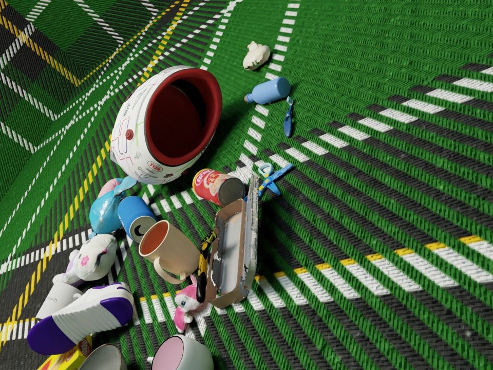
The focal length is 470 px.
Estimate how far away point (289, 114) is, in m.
1.010
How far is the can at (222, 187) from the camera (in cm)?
99.3
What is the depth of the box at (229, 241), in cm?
83.4
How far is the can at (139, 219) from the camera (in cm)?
117.3
